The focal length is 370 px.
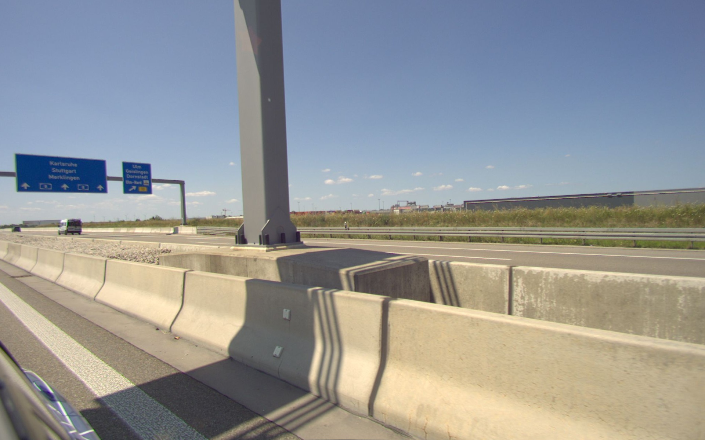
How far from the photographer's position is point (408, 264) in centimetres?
441

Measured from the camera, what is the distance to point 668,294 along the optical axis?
356 centimetres

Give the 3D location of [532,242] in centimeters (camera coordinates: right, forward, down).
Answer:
(1036, 2042, 128)

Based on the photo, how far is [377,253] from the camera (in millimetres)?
5005

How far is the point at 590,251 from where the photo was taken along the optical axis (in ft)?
51.1

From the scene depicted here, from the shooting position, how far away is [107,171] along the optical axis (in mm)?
47349

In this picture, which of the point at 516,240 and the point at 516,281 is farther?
the point at 516,240

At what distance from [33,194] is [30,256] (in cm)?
3857

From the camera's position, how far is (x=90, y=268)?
8056 millimetres

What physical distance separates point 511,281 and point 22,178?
5340 centimetres

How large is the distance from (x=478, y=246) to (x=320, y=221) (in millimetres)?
18460

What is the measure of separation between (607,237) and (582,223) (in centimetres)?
335

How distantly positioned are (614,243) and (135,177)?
5316 cm

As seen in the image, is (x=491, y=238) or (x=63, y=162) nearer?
(x=491, y=238)

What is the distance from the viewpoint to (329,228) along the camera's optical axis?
34.2 m

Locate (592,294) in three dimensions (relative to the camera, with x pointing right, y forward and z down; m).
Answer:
(2.65, 3.95, 0.80)

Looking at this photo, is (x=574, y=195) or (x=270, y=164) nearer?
(x=270, y=164)

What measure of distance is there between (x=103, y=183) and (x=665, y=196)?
241 feet

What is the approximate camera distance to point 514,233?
66.6ft

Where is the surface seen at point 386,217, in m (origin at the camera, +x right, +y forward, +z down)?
(3.20, 29.99, -0.11)

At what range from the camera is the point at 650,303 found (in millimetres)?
3642

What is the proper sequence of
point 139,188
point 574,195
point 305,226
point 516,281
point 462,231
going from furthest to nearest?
point 574,195
point 139,188
point 305,226
point 462,231
point 516,281

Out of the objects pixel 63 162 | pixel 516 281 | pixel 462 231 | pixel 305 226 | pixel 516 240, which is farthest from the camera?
pixel 63 162
